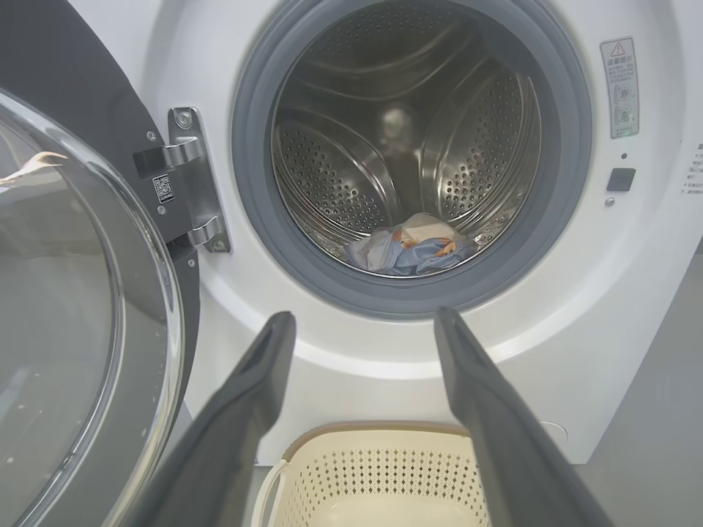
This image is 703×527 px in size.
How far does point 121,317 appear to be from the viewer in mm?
257

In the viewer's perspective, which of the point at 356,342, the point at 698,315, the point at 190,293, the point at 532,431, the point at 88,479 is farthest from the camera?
the point at 698,315

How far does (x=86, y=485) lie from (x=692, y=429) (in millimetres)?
836

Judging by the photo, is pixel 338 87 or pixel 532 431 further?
pixel 338 87

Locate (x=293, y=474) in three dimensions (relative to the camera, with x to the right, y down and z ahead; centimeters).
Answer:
(-7.2, 26.3, 45.2)

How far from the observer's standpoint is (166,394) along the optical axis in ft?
0.727

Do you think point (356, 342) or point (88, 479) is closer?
point (88, 479)

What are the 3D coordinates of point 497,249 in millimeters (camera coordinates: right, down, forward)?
(166, -15, 400)

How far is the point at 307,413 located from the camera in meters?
0.479

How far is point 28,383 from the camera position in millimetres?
237

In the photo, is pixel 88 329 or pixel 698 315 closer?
pixel 88 329

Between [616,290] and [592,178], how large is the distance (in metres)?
0.124

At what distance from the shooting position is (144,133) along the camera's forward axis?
270 millimetres

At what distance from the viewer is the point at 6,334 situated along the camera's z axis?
224 mm

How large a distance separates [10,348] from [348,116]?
539 mm

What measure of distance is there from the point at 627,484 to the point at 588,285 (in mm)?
370

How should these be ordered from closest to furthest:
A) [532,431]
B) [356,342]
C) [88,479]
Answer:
[532,431]
[88,479]
[356,342]

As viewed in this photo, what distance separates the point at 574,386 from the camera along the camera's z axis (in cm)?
42.7

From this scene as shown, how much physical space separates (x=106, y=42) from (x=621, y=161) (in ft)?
1.458

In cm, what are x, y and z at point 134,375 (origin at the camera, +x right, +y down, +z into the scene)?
(-14.5, 7.5, 24.7)

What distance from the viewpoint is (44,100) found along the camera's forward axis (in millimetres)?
200

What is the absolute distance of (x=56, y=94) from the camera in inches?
8.11

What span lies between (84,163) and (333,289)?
27.0cm
